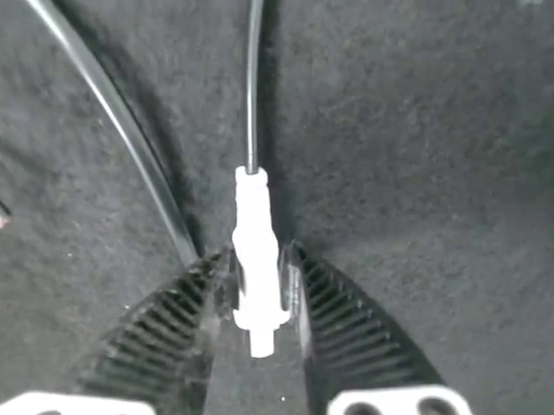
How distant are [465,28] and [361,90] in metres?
0.03

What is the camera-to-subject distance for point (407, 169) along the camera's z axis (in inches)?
4.51

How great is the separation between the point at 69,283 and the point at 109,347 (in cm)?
5.6

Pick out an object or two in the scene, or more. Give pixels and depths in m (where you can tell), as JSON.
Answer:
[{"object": "plug", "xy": [254, 219], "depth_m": 0.111}, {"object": "cable", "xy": [253, 67]}]

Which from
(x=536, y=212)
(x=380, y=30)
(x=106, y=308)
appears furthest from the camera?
(x=106, y=308)

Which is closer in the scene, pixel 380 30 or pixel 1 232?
pixel 380 30

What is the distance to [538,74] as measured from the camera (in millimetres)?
102

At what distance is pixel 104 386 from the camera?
83 millimetres

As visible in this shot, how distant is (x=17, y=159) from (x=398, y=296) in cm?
11.1

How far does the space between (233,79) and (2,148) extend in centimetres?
6.3

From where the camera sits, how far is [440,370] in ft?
0.50

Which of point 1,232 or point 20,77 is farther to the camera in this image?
point 1,232

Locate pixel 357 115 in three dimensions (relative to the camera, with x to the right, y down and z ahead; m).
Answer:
(0.019, -0.022, 0.108)

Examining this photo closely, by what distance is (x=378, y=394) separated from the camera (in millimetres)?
79

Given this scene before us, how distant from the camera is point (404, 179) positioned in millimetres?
116

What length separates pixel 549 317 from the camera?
0.14 metres

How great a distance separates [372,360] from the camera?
9.0cm

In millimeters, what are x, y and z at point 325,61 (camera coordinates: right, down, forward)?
(11, -33, 102)
